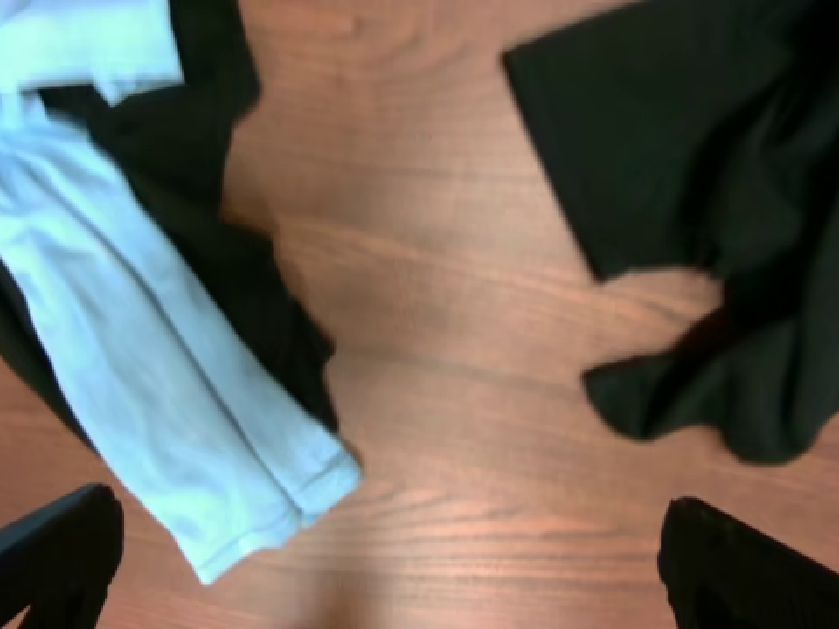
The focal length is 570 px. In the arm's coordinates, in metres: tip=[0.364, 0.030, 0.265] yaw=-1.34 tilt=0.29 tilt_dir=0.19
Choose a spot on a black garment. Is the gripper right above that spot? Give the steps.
Black garment: at (740, 119)
Spot straight below the gripper: (388, 297)
Gap right in the image: about 0.205 m
Gap up in the image: about 0.110 m
Image right, in the arm's axes = (cos(yaw), sin(yaw)) = (cos(-1.34), sin(-1.34)) = (0.229, -0.973)
Image up, in the arm's axes = (-sin(yaw), cos(yaw)) = (0.973, 0.229)
Move = gap right * image right + gap up * image up = 0.205 * (0.229, -0.973) + 0.110 * (0.973, 0.229) = (0.154, -0.174) m
Goal = tip + move = (0.364, 0.030) + (0.154, -0.174) = (0.518, -0.144) m
Distance to move = sqrt(0.154^2 + (-0.174)^2) = 0.232 m
Lined up (within 0.02 m)? 0.232 >= 0.02, so no
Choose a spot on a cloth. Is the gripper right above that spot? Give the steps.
Cloth: at (208, 442)
Spot straight below the gripper: (388, 297)
Gap right in the image: about -0.110 m
Gap up in the image: about -0.087 m
Image right, in the arm's axes = (cos(yaw), sin(yaw)) = (cos(-1.34), sin(-1.34)) = (0.229, -0.973)
Image up, in the arm's axes = (-sin(yaw), cos(yaw)) = (0.973, 0.229)
Move = gap right * image right + gap up * image up = -0.110 * (0.229, -0.973) + (-0.087) * (0.973, 0.229) = (-0.110, 0.087) m
Goal = tip + move = (0.364, 0.030) + (-0.110, 0.087) = (0.254, 0.117) m
Distance to move = sqrt((-0.110)^2 + 0.087^2) = 0.140 m
Lined up (within 0.02 m)? 0.140 >= 0.02, so no
